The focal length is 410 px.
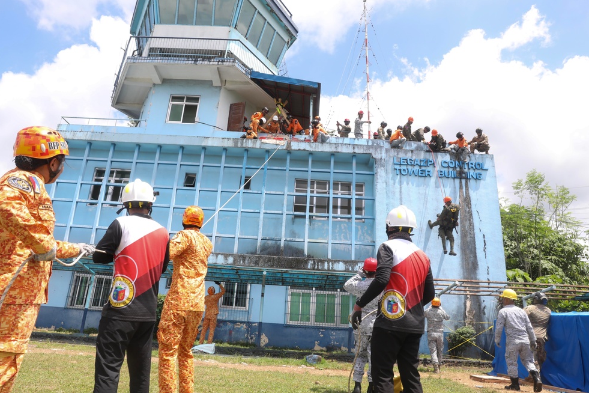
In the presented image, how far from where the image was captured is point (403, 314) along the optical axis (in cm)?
360

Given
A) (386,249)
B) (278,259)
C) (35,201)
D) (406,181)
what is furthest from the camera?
(406,181)

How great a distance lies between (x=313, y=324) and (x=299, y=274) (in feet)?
8.62

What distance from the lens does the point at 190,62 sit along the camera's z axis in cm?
1542

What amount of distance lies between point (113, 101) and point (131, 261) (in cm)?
1674

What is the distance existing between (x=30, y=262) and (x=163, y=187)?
1191 centimetres

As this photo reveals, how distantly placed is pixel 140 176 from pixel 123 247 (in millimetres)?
12036

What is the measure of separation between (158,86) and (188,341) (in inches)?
574

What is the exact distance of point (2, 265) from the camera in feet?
8.29

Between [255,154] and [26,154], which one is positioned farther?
[255,154]

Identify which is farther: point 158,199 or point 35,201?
point 158,199

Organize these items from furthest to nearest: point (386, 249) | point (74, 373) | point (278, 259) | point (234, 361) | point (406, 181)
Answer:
point (406, 181) > point (278, 259) > point (234, 361) > point (74, 373) > point (386, 249)

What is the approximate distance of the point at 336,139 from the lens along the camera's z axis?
15.0 meters

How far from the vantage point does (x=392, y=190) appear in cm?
1384

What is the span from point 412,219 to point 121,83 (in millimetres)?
15980

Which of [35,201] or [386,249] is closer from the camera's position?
[35,201]

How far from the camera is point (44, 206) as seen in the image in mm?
2718

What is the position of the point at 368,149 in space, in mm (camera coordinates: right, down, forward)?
(2575, -1641, 14178)

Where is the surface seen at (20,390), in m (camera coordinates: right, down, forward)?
(-3.14, 2.22, 4.67)

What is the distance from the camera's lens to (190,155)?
48.5ft

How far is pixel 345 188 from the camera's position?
14.7 meters

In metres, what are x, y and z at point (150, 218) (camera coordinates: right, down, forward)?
(-1.36, 0.21, 3.84)

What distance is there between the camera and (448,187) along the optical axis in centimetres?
1390
